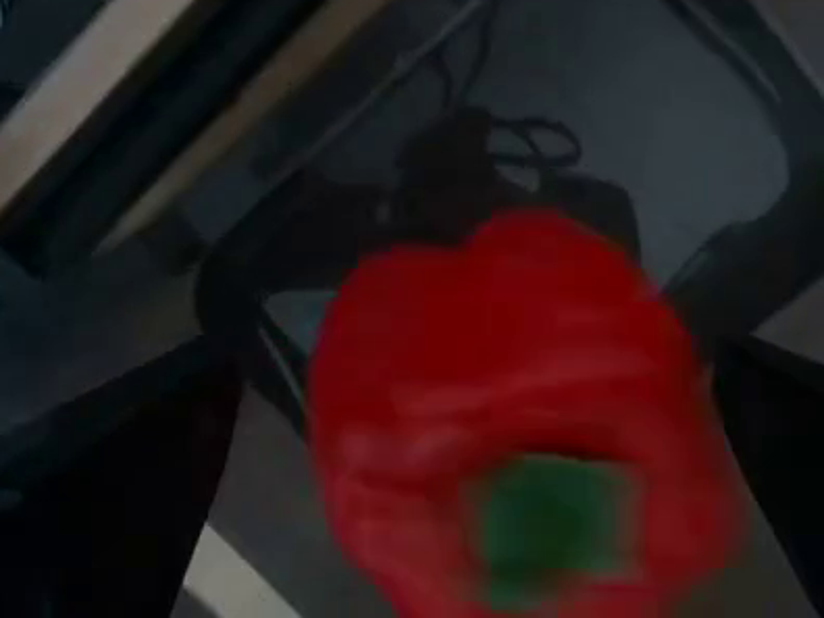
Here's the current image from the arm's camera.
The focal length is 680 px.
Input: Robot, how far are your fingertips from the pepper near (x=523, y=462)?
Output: 1.7 cm
